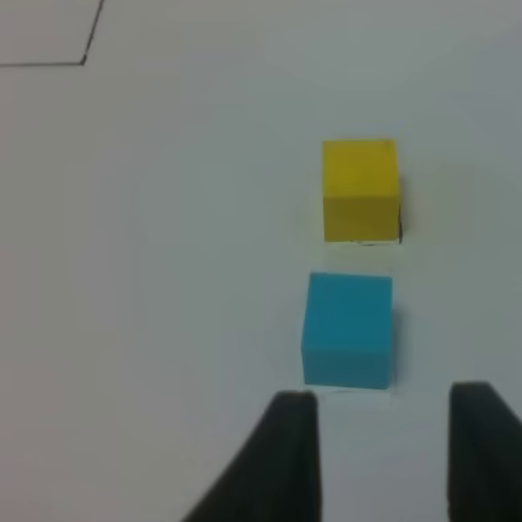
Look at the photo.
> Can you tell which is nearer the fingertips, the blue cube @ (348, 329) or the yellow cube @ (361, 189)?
Closer one's the blue cube.
